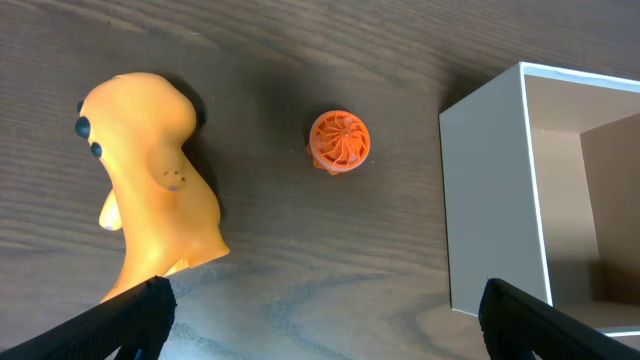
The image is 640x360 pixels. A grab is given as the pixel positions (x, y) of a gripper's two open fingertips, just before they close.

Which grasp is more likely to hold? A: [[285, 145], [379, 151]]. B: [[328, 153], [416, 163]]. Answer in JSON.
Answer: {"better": "A", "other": "finger_hits_object"}

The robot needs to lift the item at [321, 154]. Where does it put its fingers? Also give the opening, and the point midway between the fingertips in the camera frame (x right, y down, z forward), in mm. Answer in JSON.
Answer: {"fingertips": [[304, 117], [365, 175]], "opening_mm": 74, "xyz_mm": [11, -30, 285]}

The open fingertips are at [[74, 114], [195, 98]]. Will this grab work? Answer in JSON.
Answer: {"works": false, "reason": "off_balance"}

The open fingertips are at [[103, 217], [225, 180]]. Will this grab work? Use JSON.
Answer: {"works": true}

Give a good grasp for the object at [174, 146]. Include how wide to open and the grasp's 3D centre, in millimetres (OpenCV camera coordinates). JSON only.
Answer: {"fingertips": [[91, 186], [213, 160]], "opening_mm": 76, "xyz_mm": [-110, -5, 212]}

